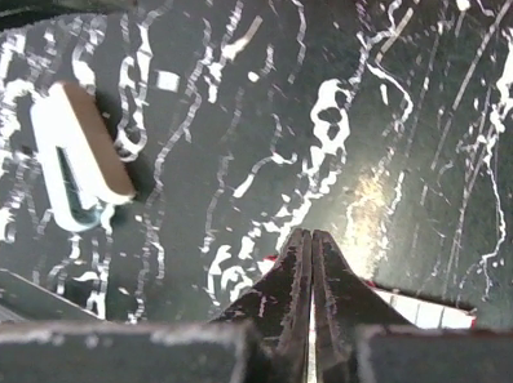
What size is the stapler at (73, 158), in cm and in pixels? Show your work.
Physical size ~ 10.0 cm
Edges: (46, 97), (101, 219)
Size in pixels = sqrt((101 - 46)**2 + (219 - 97)**2) = 134 px
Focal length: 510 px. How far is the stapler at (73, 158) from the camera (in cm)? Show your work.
Distance from the camera = focal length * physical size / size in pixels = 510 * 10.0 / 134 = 38.1 cm
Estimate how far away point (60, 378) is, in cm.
3.2
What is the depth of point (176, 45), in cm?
36.0
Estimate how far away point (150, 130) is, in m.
0.36
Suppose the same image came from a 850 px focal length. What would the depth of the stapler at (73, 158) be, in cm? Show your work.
Distance from the camera = focal length * physical size / size in pixels = 850 * 10.0 / 134 = 63.4 cm
